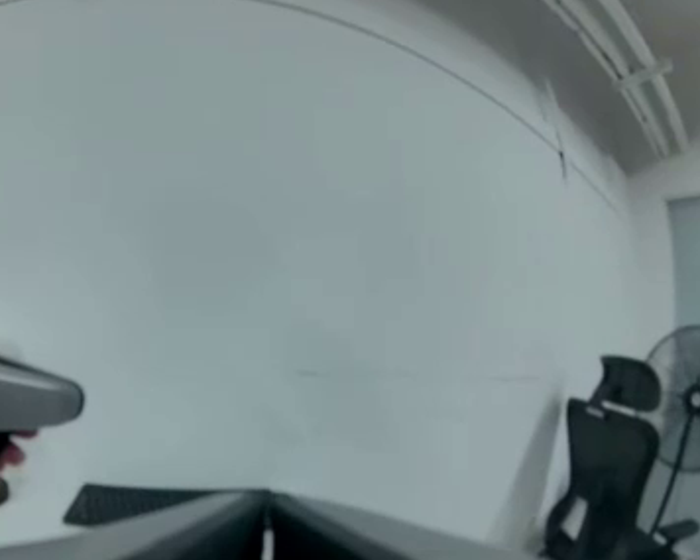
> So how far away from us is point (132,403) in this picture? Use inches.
roughly 18.3 inches
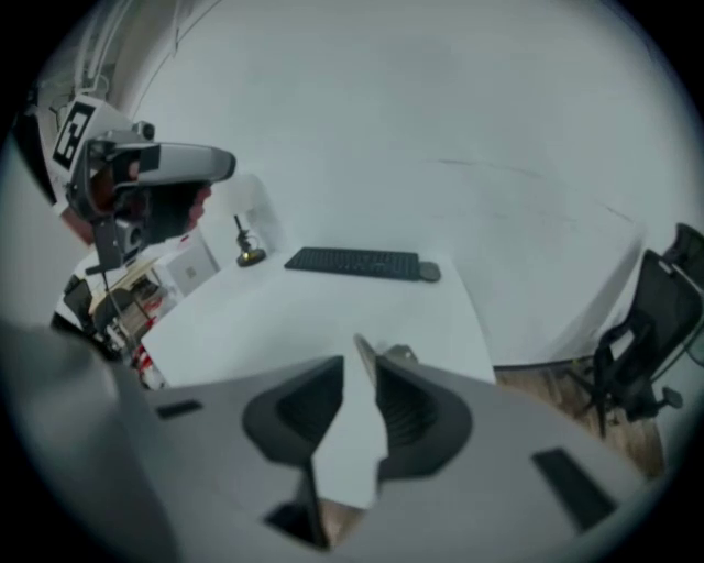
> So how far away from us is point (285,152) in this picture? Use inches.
roughly 17.9 inches
